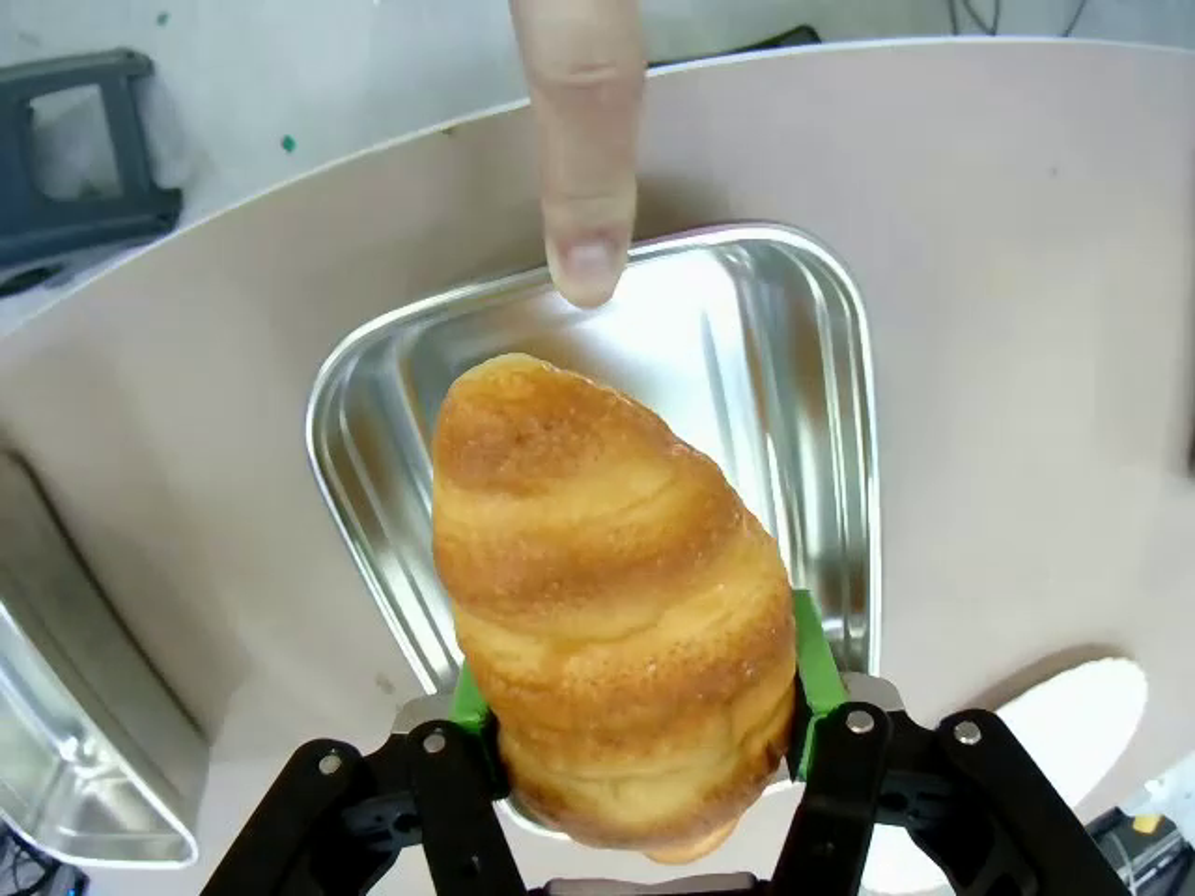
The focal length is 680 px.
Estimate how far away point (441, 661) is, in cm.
18.5
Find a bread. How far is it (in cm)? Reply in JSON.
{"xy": [617, 587], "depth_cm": 9.2}
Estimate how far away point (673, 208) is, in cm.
17.8
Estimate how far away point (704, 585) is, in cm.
9.6
